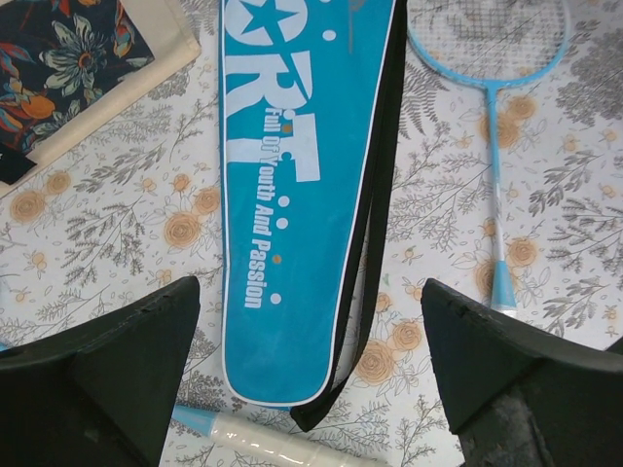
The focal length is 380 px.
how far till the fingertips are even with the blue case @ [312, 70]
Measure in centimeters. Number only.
35.2
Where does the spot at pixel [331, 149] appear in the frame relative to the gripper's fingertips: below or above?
above
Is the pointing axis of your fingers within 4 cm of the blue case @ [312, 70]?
no
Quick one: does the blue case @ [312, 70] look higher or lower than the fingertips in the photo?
higher
